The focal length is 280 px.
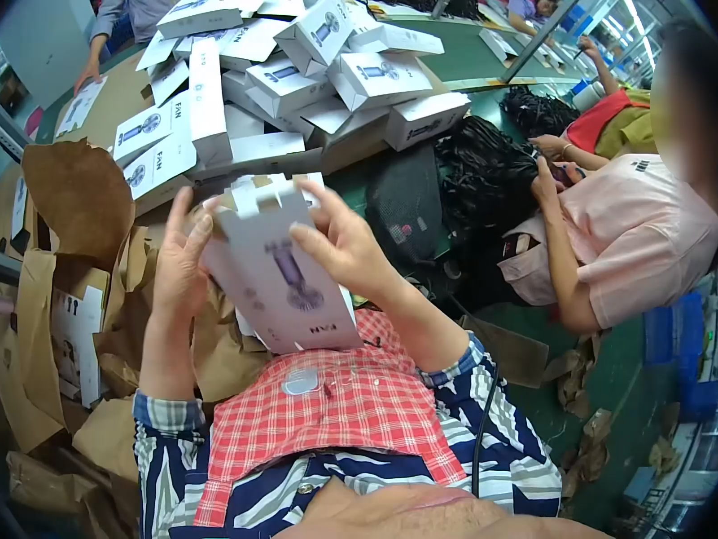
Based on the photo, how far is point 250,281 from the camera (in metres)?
0.311

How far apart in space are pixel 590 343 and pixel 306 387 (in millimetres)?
2320

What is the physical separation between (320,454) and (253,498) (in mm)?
72

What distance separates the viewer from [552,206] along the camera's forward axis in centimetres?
41.7

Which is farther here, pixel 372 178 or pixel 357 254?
pixel 372 178

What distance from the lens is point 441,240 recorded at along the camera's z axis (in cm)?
59.4

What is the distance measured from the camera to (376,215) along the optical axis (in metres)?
0.539

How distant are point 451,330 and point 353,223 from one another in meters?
0.174

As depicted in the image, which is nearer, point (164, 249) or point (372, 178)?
point (164, 249)

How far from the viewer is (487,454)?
0.171m

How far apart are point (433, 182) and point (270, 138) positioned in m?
0.335

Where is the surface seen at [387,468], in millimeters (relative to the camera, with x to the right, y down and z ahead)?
(25, 161, 182)

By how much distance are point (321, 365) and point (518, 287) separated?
0.493m

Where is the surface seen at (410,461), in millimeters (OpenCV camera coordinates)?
(43, 156, 184)

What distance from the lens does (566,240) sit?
39.7 cm

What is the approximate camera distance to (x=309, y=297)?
0.333 meters

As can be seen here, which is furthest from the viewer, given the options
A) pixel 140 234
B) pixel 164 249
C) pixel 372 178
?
pixel 372 178

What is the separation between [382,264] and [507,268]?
465mm

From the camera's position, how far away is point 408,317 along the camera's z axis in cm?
27.4

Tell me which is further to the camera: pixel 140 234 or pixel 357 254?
pixel 140 234

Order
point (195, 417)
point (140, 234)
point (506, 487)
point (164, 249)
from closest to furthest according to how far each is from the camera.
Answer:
point (506, 487) < point (164, 249) < point (195, 417) < point (140, 234)

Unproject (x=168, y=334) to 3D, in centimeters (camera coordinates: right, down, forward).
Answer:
(-20.0, 6.9, 23.8)

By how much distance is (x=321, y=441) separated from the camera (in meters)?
0.196
